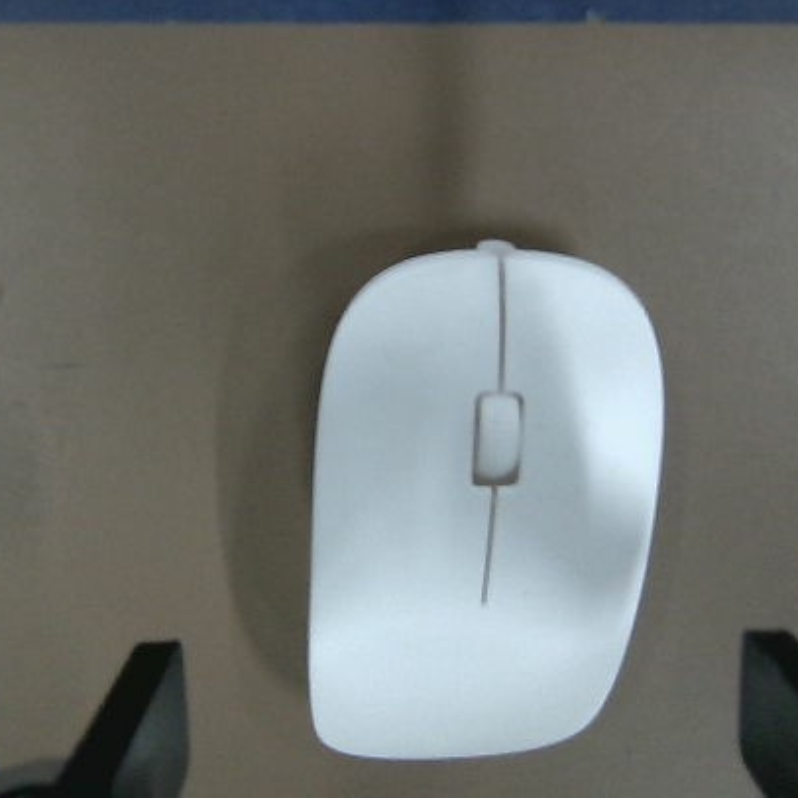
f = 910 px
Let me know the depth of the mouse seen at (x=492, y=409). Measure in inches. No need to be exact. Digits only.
6
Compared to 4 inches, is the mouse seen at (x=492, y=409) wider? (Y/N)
N
